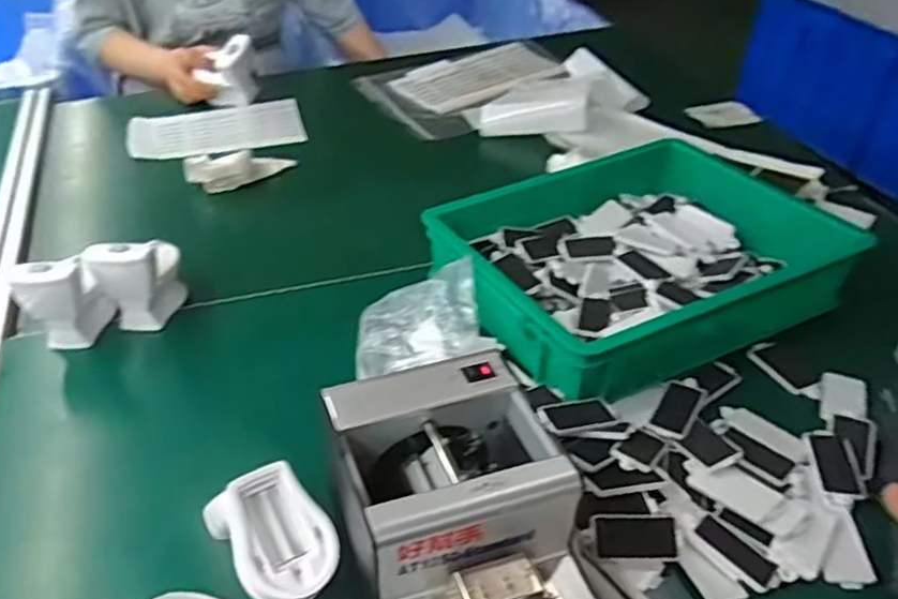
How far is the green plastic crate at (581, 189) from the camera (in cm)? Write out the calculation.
Endpoints: (486, 331), (851, 225)
Physical span ≈ 39.0 cm
Span in pixels = sqrt((851 - 486)^2 + (331 - 225)^2) = 380 px
Focal length ≈ 710 px
Depth = focal length * physical span / span in pixels = 710 * 39.0 / 380 = 72.9 cm
